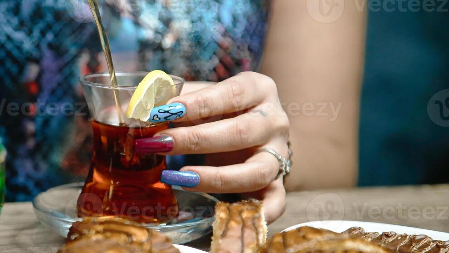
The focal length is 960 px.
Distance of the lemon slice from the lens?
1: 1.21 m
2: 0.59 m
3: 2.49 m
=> 2
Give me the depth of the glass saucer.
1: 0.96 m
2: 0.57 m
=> 2
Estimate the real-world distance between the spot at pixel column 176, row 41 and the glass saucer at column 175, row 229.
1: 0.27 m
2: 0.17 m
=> 1
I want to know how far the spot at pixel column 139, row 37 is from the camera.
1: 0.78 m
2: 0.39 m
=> 1
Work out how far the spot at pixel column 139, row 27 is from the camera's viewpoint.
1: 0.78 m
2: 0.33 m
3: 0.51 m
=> 1
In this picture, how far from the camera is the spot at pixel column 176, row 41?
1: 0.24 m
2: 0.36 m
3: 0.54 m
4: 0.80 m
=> 4
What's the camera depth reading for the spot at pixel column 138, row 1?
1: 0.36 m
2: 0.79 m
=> 2
